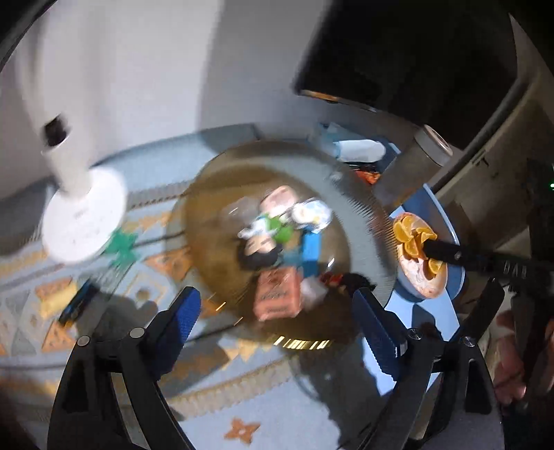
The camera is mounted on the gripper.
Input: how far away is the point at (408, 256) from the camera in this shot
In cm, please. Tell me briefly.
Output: From the viewpoint of this photo, the point at (408, 256) is 35.3cm away.
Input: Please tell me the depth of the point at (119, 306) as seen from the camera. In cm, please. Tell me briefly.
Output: The distance from the camera to the point at (119, 306) is 18.9cm.
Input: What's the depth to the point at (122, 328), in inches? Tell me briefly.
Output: The estimated depth of the point at (122, 328) from the camera is 7.0in.
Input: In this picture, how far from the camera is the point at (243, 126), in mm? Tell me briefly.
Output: The point at (243, 126) has a depth from the camera of 347mm.
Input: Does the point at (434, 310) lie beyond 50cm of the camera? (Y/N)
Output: N
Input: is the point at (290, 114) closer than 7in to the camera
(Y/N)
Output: N
